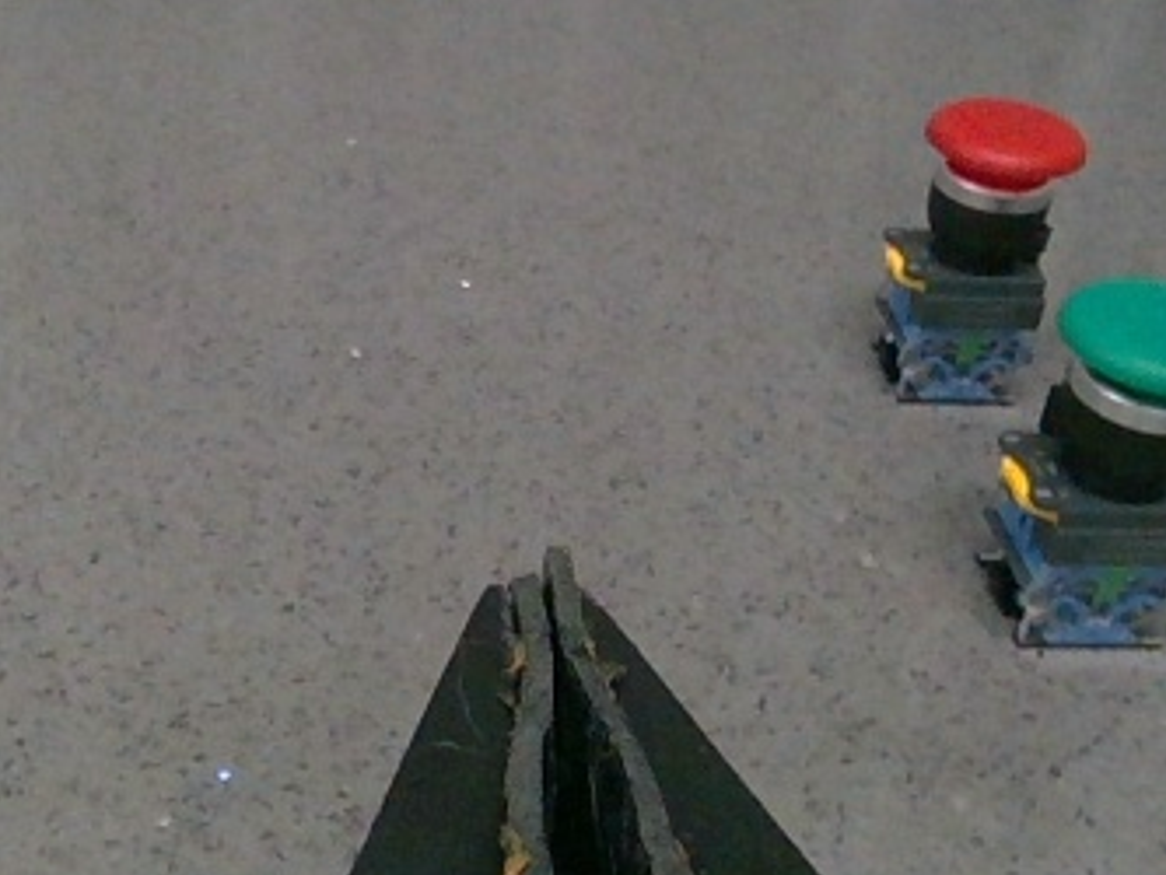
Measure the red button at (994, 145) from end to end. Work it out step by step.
Real span ~ 3.6 cm
Opposite edges: (933, 145), (1083, 145)
Span in pixels = 1083 - 933 = 150 px
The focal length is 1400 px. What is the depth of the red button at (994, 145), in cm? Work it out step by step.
Distance = focal length * real span / span in pixels = 1400 * 3.6 / 150 = 33.6 cm
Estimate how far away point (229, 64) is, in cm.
56.8
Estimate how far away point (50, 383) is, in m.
0.378
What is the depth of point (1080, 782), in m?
0.271
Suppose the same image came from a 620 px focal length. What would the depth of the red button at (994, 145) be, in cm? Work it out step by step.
Distance = focal length * real span / span in pixels = 620 * 3.6 / 150 = 14.9 cm
